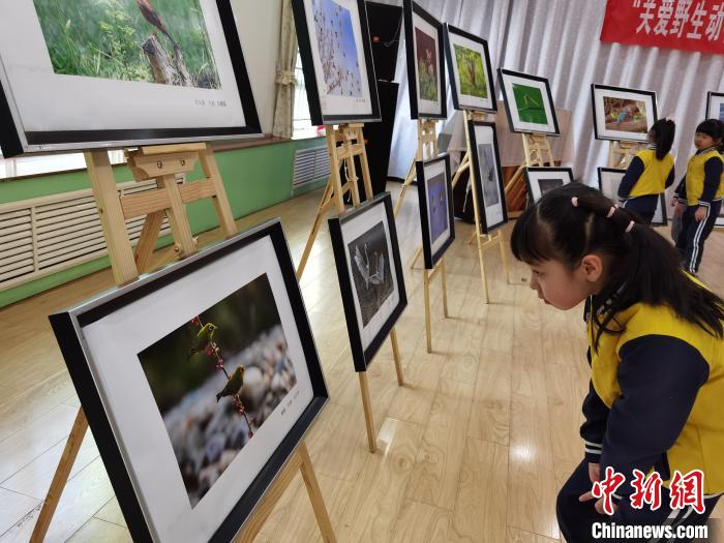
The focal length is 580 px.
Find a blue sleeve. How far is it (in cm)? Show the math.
Location: (650, 403)
Edge pixels: (616, 496), (676, 339)
Size in pixels = sqrt((676 - 616)^2 + (496 - 339)^2) = 168 px
Real size: about 32.4 cm
Distance = focal length * real size / size in pixels = 580 * 32.4 / 168 = 111.9 cm
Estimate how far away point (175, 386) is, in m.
0.983
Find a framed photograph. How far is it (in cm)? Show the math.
Location: (199, 384)
Edge pixels: (155, 539), (239, 235)
Size in pixels = sqrt((239 - 155)^2 + (539 - 235)^2) = 315 px
Real size: about 55.7 cm
Distance = focal length * real size / size in pixels = 580 * 55.7 / 315 = 102.6 cm
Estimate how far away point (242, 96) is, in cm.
130.5
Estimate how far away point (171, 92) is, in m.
1.104
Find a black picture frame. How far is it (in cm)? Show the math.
Location: (102, 417)
Edge pixels: (130, 532), (261, 224)
Size in pixels = sqrt((261 - 130)^2 + (532 - 224)^2) = 335 px
Real size: about 50.9 cm
Distance = focal length * real size / size in pixels = 580 * 50.9 / 335 = 88.1 cm
